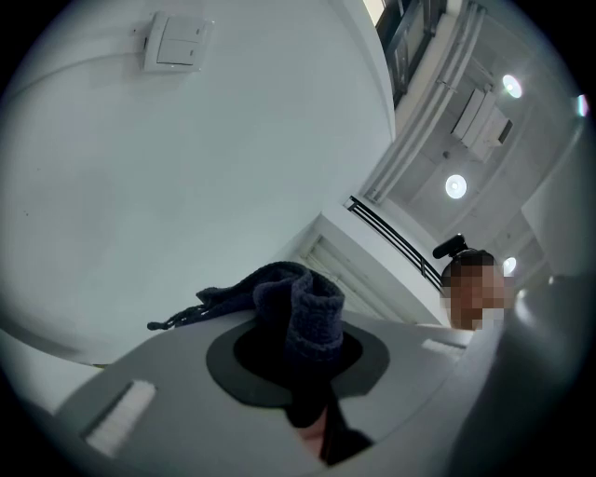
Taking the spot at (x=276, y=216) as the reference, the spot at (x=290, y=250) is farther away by 0.79 m.
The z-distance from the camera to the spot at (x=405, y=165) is 2.31 m.
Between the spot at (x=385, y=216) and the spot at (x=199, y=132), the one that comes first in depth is the spot at (x=199, y=132).
